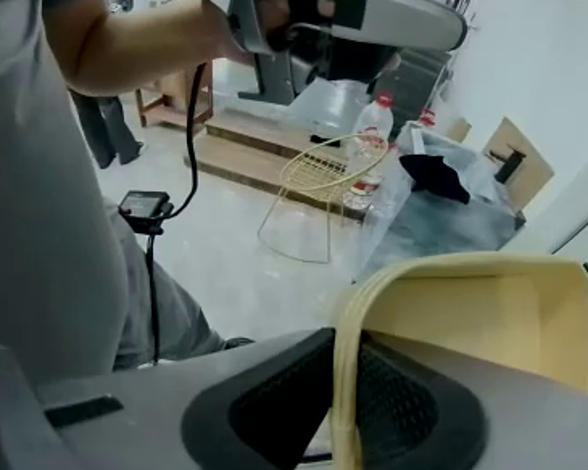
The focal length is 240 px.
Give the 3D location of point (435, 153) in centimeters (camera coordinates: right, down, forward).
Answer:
(65.9, -38.5, 98.2)

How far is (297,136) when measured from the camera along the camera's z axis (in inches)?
72.55

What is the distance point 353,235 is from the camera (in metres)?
1.55

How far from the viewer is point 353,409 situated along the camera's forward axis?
0.09 metres

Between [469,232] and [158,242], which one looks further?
[158,242]

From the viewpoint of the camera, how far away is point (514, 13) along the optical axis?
0.81m

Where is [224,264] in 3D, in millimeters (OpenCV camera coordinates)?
(-374, 161, 1330)

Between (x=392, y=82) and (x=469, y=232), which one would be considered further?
(x=392, y=82)

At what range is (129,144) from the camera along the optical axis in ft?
5.05

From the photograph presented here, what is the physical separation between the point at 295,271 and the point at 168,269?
0.68 meters

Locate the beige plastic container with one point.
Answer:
[505,325]

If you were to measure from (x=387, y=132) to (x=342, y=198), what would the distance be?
56.7 centimetres

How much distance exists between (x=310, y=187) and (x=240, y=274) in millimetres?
717

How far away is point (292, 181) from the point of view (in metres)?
1.65

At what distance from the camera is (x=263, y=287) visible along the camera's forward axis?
1.28m

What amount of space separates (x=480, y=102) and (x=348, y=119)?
1.08 metres

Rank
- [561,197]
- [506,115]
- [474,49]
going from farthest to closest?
[474,49]
[506,115]
[561,197]

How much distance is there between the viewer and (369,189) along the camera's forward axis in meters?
1.41
